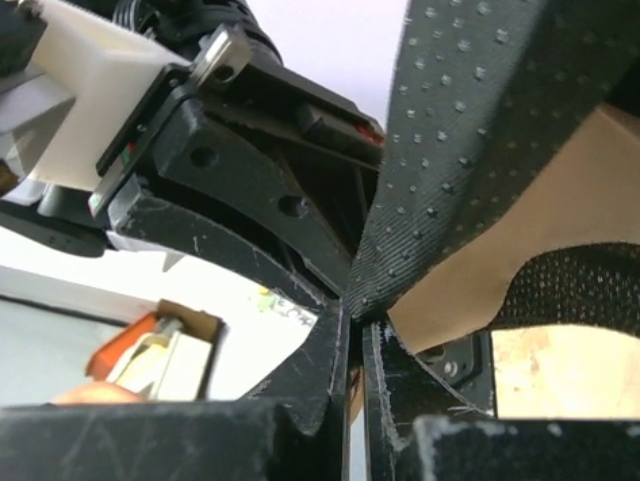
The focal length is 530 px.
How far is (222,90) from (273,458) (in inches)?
5.78

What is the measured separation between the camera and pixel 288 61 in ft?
2.29

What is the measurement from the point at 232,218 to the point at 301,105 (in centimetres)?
4.8

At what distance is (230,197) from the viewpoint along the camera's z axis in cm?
17.0

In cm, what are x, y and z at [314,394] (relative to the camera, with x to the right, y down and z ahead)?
(-0.1, 2.4, 8.2)

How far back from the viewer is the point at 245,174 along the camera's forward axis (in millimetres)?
165

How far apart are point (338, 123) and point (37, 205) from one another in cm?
34.6

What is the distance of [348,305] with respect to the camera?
133 millimetres

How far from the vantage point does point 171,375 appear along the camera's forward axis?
2.68 meters

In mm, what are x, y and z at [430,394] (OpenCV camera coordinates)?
(18, 25, 83)

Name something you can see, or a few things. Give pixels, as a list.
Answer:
- black dotted underside (487, 77)

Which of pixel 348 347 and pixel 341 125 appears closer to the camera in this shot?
pixel 348 347

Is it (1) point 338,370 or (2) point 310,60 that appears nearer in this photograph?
(1) point 338,370

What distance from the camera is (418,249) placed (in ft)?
0.39

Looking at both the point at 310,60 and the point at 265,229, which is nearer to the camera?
the point at 265,229

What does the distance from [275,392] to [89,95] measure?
0.374 feet

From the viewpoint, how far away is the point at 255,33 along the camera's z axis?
211mm

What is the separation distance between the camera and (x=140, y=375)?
2.68 meters
